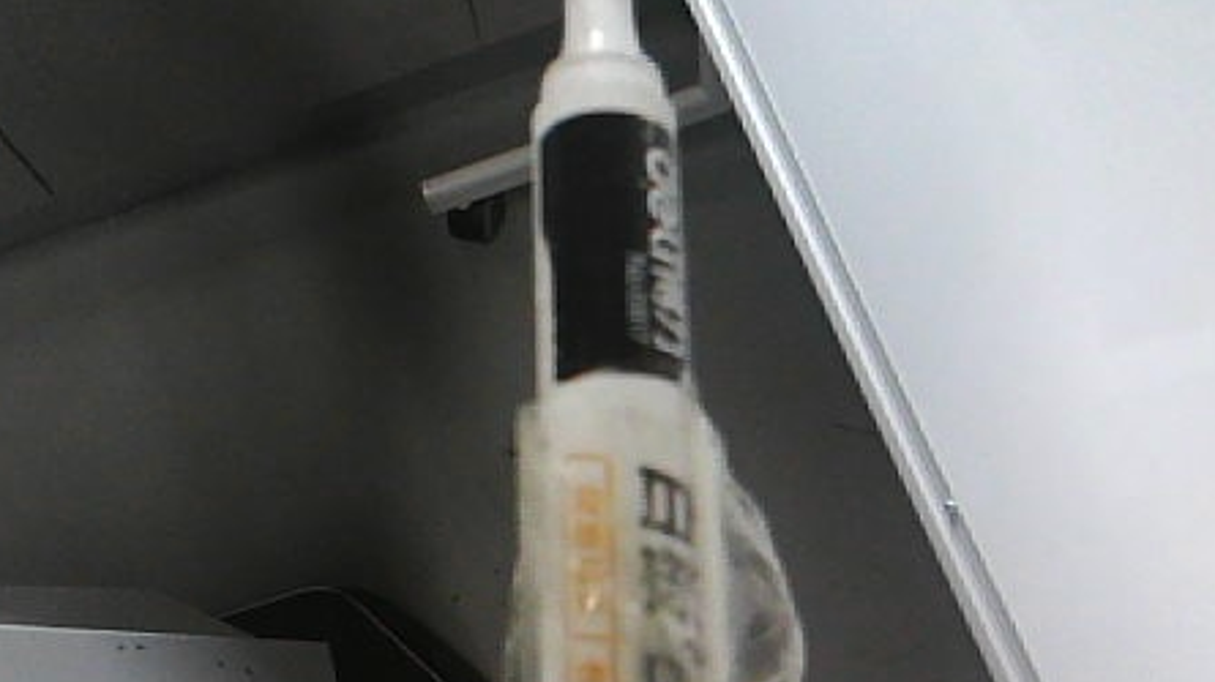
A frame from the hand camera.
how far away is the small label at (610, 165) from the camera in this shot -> Depth: 13 cm.
